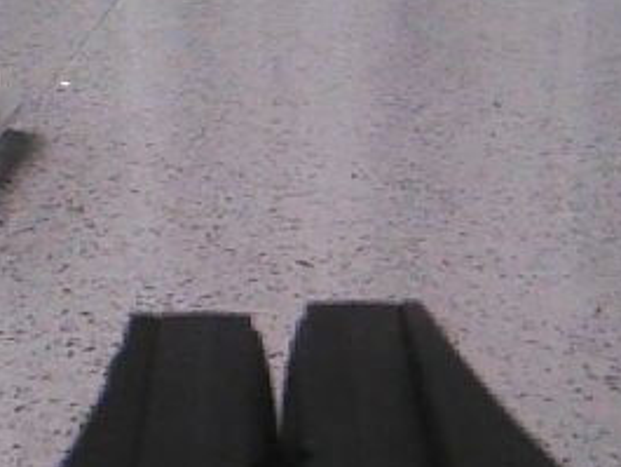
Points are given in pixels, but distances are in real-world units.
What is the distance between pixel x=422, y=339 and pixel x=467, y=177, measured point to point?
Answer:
around 35.2 cm
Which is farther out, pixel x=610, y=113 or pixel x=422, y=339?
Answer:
pixel x=610, y=113
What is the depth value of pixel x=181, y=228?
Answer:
around 40.1 cm
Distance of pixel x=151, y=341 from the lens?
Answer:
around 10.2 cm
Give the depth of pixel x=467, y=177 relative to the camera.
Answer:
around 44.9 cm
